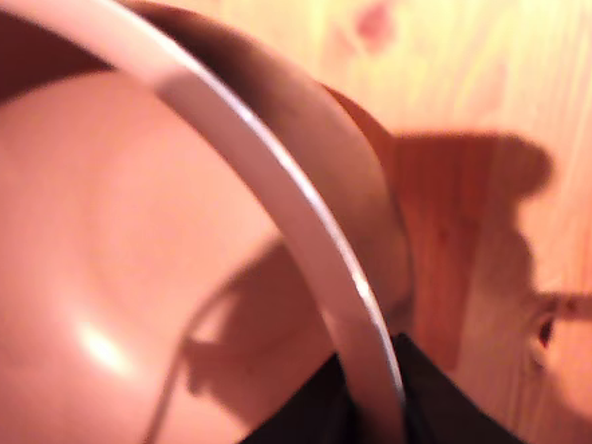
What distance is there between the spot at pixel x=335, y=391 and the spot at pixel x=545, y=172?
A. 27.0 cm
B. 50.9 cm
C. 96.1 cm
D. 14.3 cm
D. 14.3 cm
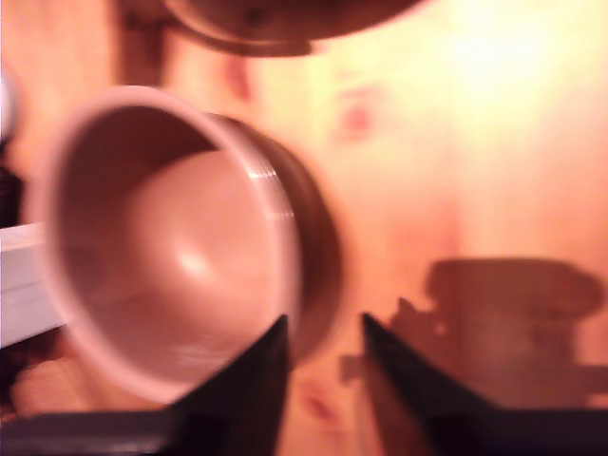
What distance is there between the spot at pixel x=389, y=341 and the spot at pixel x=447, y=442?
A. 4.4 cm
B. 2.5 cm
A. 4.4 cm
